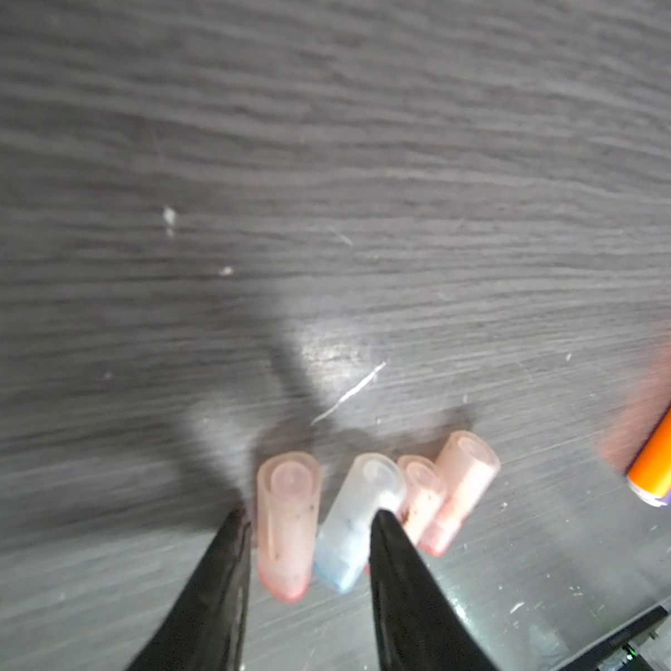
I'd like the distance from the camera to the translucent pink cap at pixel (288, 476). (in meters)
0.09 m, roughly.
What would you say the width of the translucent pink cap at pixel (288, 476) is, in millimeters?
Just about 14 mm.
